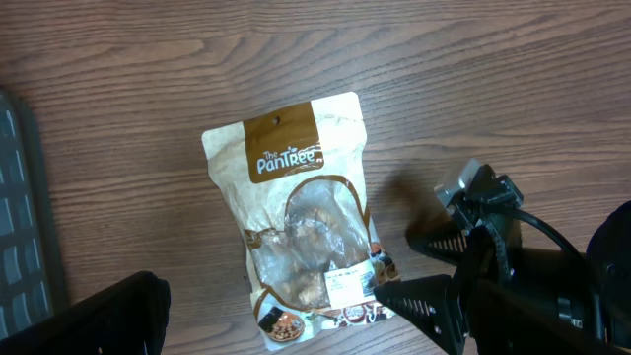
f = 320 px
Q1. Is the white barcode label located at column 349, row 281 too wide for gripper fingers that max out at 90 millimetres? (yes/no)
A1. no

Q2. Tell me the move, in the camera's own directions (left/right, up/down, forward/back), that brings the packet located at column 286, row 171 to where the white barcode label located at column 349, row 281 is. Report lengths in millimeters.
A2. right by 58; down by 103; forward by 10

